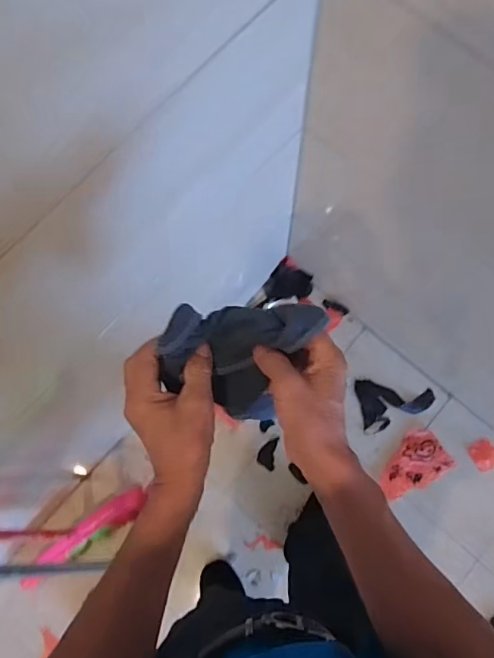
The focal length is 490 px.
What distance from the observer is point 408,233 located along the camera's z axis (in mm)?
1149

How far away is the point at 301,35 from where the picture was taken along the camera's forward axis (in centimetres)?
70.2

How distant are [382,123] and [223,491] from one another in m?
0.932

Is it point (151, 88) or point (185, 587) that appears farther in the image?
point (185, 587)

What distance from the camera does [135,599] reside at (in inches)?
14.20

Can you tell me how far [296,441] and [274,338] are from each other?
9.0cm

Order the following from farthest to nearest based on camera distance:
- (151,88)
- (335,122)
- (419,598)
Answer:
(335,122) > (151,88) > (419,598)

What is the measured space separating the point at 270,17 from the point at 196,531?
1077mm

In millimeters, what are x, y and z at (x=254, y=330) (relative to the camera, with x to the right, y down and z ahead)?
(7, 2, 420)

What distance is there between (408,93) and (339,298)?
0.562 metres

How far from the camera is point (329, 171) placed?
3.867 feet

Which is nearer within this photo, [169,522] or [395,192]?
[169,522]

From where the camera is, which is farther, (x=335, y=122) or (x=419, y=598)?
(x=335, y=122)

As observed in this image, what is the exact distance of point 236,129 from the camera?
741mm

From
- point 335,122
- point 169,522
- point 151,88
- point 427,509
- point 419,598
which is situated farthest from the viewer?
point 427,509

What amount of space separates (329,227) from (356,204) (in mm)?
110

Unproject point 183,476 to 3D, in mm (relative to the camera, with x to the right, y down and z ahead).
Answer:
(-49, 116, 381)

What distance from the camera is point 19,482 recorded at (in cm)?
101.7

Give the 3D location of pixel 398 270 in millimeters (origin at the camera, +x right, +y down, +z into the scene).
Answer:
(376, -142, 1230)

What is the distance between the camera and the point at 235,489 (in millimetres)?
1250

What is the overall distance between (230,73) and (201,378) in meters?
0.418

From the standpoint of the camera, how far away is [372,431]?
1.321 m

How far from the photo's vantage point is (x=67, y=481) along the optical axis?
1175mm
